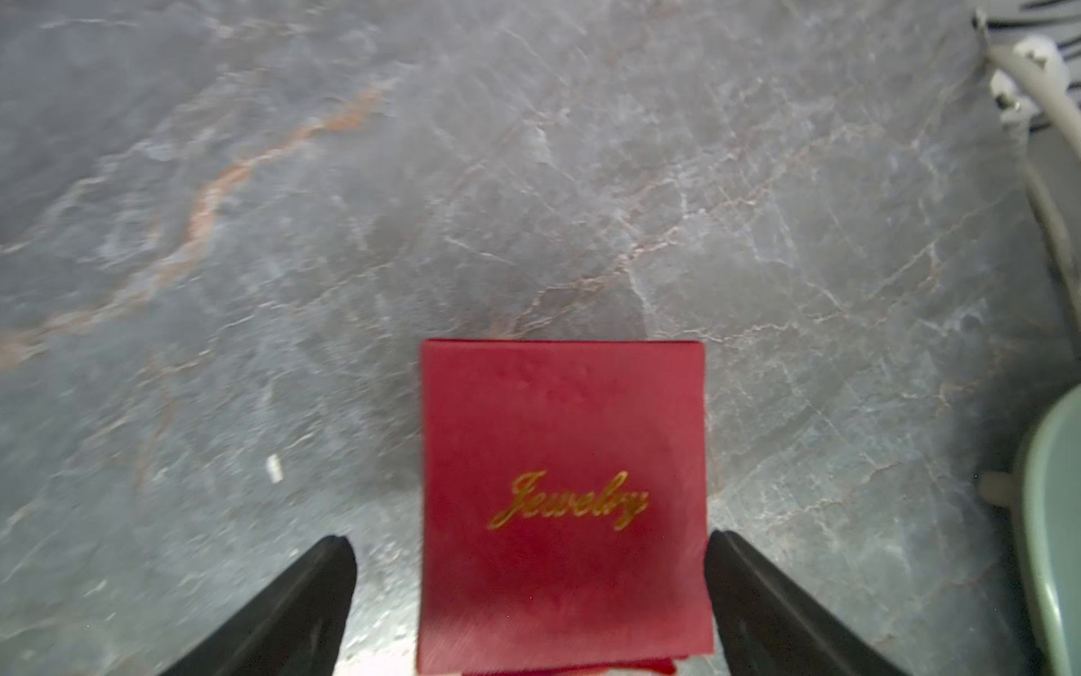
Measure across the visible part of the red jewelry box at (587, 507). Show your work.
Physical span: about 8.5 cm
Endpoints: (424, 507), (705, 507)
Span in the image = 705 - 424 = 281 px
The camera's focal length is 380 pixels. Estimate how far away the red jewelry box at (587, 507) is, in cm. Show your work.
Distance = focal length * physical span / span in the image = 380 * 8.5 / 281 = 11.5 cm
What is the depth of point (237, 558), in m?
0.13
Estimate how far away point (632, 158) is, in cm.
15.4
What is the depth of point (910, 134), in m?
0.17
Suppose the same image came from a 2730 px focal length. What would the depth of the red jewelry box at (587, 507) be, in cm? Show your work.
Distance = focal length * physical span / span in the image = 2730 * 8.5 / 281 = 82.6 cm
